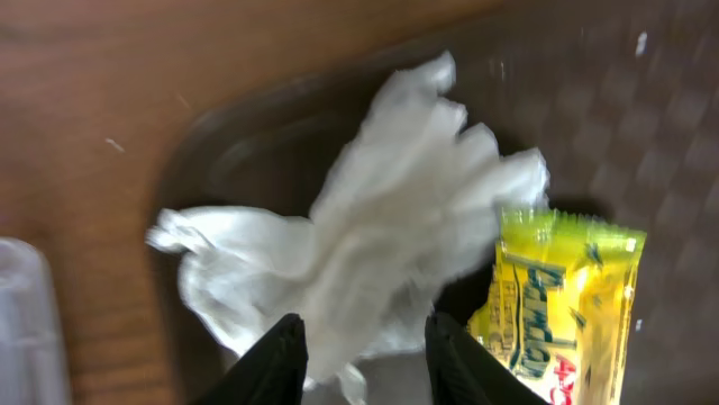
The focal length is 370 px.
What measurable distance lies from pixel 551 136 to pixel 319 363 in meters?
0.125

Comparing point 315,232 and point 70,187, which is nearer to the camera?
point 315,232

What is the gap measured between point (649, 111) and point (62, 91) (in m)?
0.262

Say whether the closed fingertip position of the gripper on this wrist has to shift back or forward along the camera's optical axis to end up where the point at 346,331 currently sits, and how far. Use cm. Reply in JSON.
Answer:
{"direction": "forward", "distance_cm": 4.0}

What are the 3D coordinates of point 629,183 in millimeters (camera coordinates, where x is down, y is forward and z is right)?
(-7, 138, 102)

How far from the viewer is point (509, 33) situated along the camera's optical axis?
0.494 ft

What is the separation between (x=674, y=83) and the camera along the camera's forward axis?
14.1cm

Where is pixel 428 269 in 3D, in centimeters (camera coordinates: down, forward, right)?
(2.4, 13.5, 2.5)

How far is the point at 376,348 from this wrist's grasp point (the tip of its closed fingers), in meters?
0.045

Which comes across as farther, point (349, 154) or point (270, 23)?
point (270, 23)

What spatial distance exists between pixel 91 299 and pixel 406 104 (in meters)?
0.160

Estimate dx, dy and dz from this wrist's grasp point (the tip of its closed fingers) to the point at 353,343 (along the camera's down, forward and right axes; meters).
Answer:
(0.018, 0.039, -0.002)

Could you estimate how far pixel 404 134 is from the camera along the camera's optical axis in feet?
0.454

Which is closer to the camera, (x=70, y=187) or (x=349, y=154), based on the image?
(x=349, y=154)

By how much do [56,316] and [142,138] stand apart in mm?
87

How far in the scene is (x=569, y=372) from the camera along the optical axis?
12.1 cm

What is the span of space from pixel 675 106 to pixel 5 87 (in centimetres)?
30.3

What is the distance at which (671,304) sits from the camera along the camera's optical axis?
0.131 metres

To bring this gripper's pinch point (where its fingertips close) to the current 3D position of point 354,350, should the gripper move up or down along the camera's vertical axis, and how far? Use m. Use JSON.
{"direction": "down", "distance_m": 0.021}

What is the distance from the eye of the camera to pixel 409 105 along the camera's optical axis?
0.139m

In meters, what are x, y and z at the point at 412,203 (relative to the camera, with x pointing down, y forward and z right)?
(0.000, 0.137, 0.019)

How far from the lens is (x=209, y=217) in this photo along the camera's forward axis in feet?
0.477

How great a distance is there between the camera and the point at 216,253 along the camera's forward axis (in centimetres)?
14.4

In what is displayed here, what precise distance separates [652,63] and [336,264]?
14.7 centimetres

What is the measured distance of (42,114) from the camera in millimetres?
176
